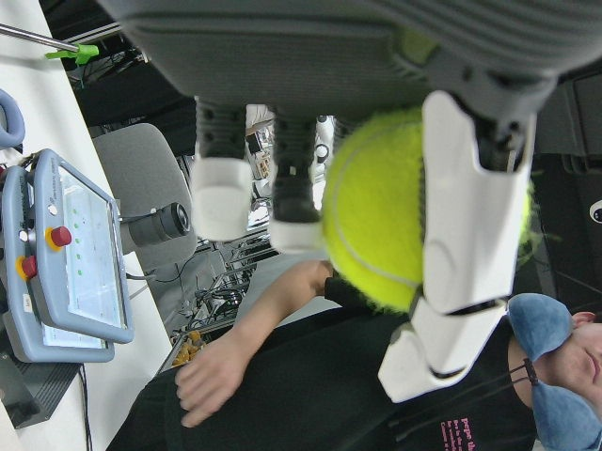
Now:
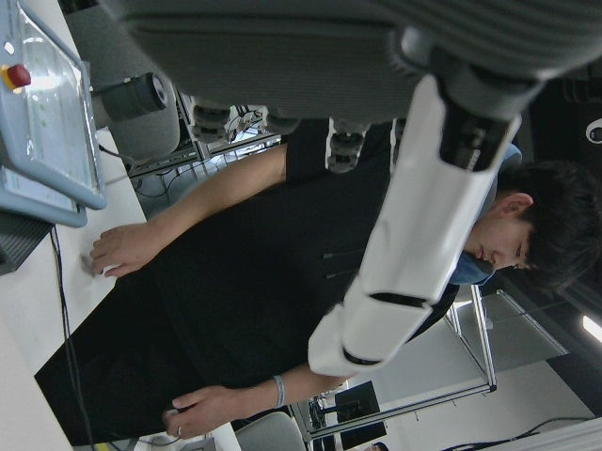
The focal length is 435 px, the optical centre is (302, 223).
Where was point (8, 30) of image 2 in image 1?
[52, 192]
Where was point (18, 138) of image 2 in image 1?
[58, 294]
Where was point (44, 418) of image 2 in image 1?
out of view
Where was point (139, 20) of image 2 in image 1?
on the gripper
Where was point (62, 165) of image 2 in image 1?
[95, 309]
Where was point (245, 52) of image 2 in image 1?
on the gripper
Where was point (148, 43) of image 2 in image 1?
on the gripper
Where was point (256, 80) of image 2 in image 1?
on the gripper
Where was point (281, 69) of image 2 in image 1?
on the gripper
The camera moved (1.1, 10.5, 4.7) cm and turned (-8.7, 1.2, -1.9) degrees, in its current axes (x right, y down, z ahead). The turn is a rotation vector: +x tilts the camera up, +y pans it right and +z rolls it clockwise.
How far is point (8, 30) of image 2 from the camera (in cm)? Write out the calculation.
Match in image 1: (52, 192)
Lens distortion: small
With the camera's turn undone = (52, 192) rotated by (8.7, -1.2, 1.9) degrees = (36, 115)
Shift in y = 115 - 30 = 85 px
Pixels from centre = 115 - 223 = -108 px
Depth = (focal length * move down - pixels from centre * move ahead) / shift = (435 * 10.5 - (-108) * 4.7) / 85 = (4567.5 - (-507.6)) / 85 = 5075.1 / 85 = 59.7 cm
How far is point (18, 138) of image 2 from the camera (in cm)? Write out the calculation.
Match in image 1: (58, 294)
Lens distortion: small
With the camera's turn undone = (58, 294) rotated by (8.7, -1.2, 1.9) degrees = (48, 220)
Shift in y = 220 - 138 = 82 px
Pixels from centre = 220 - 223 = -3 px
Depth = (focal length * move down - pixels from centre * move ahead) / shift = (435 * 10.5 - (-3) * 4.7) / 82 = (4567.5 - (-14.1)) / 82 = 4581.6 / 82 = 55.9 cm
